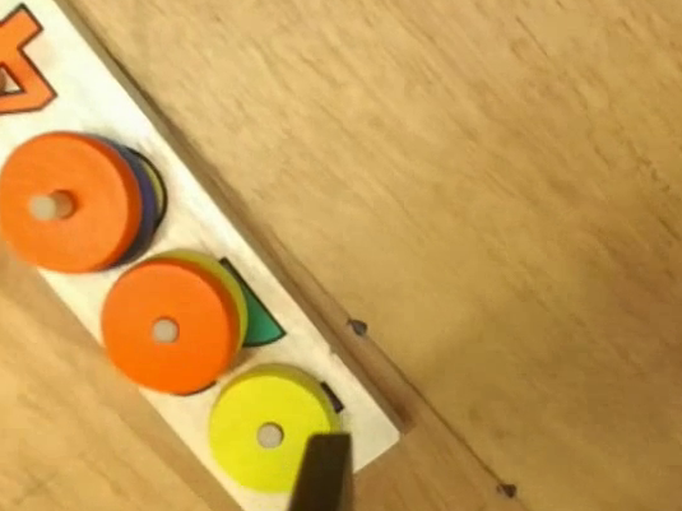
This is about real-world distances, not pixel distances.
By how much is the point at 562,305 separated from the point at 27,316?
6.34 inches

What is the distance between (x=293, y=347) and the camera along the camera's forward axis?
269 millimetres

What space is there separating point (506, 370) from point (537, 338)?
13 millimetres

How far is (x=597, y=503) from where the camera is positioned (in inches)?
10.82

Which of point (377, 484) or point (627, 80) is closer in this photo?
point (627, 80)

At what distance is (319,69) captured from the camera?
0.269 meters

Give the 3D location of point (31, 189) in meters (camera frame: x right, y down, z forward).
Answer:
(-0.079, -0.016, 0.252)

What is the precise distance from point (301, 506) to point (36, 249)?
5.84 inches

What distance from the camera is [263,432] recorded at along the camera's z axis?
0.862 feet

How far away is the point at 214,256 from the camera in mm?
267

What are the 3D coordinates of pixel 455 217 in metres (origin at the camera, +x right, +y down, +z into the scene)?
(0.033, -0.011, 0.269)

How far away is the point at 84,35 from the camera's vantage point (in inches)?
10.58

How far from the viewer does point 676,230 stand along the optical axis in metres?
0.260

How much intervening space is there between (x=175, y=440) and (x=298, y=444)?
50 millimetres

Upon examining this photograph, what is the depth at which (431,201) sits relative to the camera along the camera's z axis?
0.884 feet

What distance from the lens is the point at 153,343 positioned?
25.3cm

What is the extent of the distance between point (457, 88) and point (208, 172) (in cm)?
7.5

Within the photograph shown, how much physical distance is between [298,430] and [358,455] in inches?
0.85

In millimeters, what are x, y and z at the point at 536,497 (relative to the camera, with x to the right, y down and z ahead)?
(60, 74, 278)

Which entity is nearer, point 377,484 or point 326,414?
point 326,414
